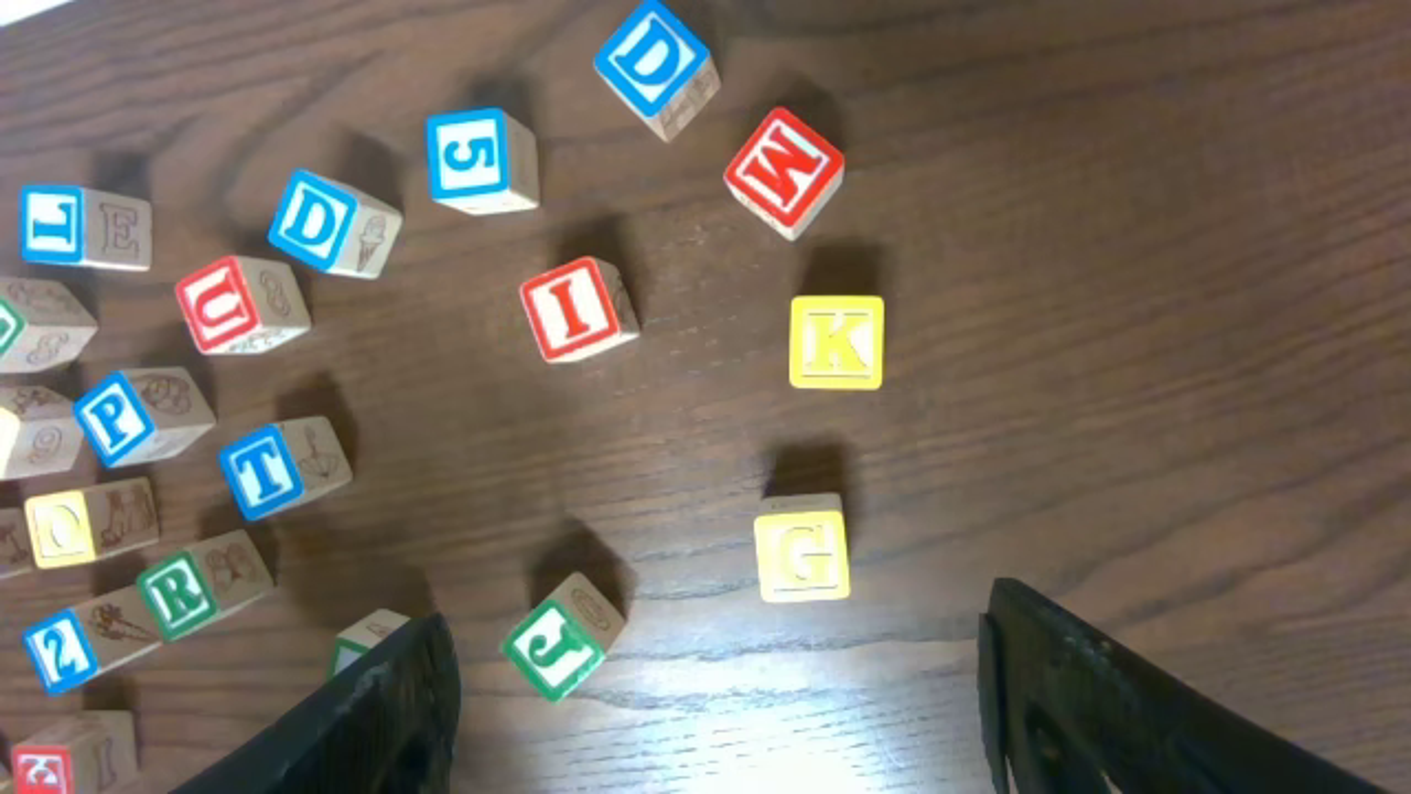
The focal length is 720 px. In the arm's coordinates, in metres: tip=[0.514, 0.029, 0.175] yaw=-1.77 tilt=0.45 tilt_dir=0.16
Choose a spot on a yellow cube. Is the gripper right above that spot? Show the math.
Yellow cube: pixel (65, 526)
Where the gripper would land: (778, 481)
Error right in the image ≈ -0.292 m
Error up in the image ≈ -0.023 m
Image right, in the arm's axes = (cos(yaw), sin(yaw)) = (cos(-1.77), sin(-1.77)) = (-0.198, -0.980)
Image up, in the arm's axes = (-sin(yaw), cos(yaw)) = (0.980, -0.198)
Move = error right * image right + error up * image up = -0.292 * (-0.198, -0.980) + (-0.023) * (0.980, -0.198) = (0.035, 0.291) m
Target = tip + move = (0.514, 0.029) + (0.035, 0.291) = (0.549, 0.320) m
Length of the move = sqrt(0.035^2 + 0.291^2) = 0.293 m
Lined up (within 0.02 m)? 0.293 >= 0.02, so no
